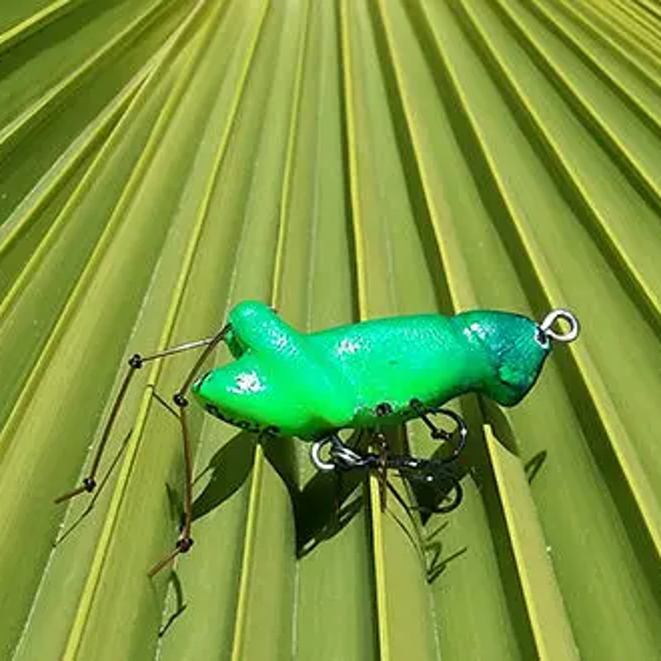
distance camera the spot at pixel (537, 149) 27.0 cm.
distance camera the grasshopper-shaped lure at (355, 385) 21.4 cm.
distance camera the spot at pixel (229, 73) 27.6 cm.
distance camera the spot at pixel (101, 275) 24.0 cm.
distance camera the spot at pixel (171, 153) 26.1 cm.
